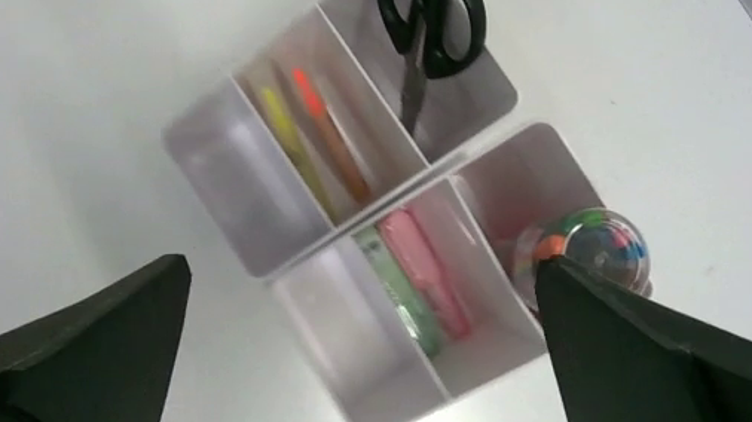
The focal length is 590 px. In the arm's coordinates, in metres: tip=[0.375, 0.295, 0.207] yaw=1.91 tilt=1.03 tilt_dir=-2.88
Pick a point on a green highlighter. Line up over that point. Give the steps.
Green highlighter: pixel (433, 335)
Where the gripper would land: (322, 276)
Gap right in the picture ≈ 0.067 m
Gap up in the picture ≈ -0.036 m
Picture right, in the arm's axes = (cos(yaw), sin(yaw)) = (cos(1.91), sin(1.91)) = (-0.333, 0.943)
Picture up, in the arm's axes = (-sin(yaw), cos(yaw)) = (-0.943, -0.333)
Move = gap right × picture right + gap up × picture up = 0.067 × (-0.333, 0.943) + (-0.036) × (-0.943, -0.333) = (0.012, 0.075) m
Target = tip + move = (0.375, 0.295) + (0.012, 0.075) = (0.387, 0.370) m
Distance to move = √(0.012² + 0.075²) = 0.076 m
Lined up already (within 0.02 m)? 0.076 ≥ 0.02, so no
